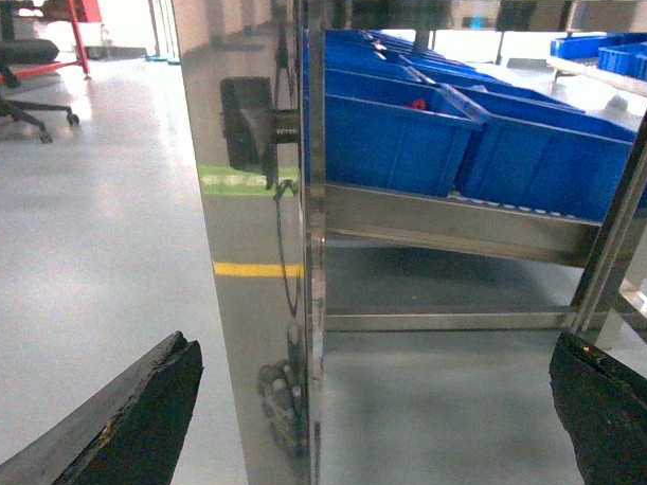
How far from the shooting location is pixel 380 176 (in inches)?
33.17

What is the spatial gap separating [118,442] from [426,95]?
1114mm

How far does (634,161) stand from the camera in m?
0.732

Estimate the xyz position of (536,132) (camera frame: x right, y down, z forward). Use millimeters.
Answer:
(408, -211, 807)

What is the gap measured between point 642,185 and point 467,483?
0.577 m

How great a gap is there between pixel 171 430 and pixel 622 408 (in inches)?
3.43

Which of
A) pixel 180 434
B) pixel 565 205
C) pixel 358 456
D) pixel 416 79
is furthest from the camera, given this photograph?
pixel 416 79

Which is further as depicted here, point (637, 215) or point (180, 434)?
point (637, 215)

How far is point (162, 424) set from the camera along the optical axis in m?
0.083

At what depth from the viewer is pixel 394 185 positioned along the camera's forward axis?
0.853 metres

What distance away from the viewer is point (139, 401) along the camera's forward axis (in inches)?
2.92

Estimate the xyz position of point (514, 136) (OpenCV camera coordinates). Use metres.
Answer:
(0.366, -0.205, 0.809)

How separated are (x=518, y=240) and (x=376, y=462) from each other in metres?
0.520

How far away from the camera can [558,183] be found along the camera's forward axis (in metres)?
0.866

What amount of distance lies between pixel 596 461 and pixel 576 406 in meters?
0.011

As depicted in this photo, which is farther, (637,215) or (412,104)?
(412,104)

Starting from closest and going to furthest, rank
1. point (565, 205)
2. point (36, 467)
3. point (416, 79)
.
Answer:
1. point (36, 467)
2. point (565, 205)
3. point (416, 79)

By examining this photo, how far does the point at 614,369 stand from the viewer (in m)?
0.080

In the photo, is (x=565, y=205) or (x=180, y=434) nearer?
(x=180, y=434)

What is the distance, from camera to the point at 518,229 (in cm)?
85.7

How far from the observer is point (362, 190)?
806 millimetres

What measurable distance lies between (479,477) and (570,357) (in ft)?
2.237

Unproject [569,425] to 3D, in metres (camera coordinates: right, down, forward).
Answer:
(0.056, 0.042, 0.093)
